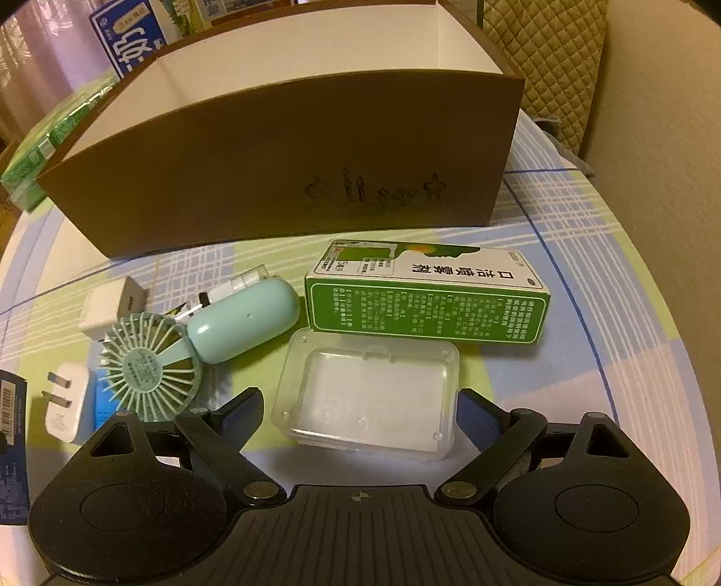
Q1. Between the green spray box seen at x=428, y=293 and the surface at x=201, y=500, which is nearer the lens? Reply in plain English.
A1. The surface at x=201, y=500 sits closer.

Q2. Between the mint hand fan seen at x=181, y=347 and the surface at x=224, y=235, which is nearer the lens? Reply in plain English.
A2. The mint hand fan seen at x=181, y=347 sits closer.

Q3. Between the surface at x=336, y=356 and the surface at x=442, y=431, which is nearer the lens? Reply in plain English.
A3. The surface at x=442, y=431 sits closer.

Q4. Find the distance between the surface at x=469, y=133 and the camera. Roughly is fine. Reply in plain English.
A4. 15cm.

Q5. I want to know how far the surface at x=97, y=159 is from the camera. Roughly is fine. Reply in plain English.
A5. Roughly 15cm.

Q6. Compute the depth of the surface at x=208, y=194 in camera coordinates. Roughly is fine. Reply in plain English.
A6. I'd estimate 20cm.

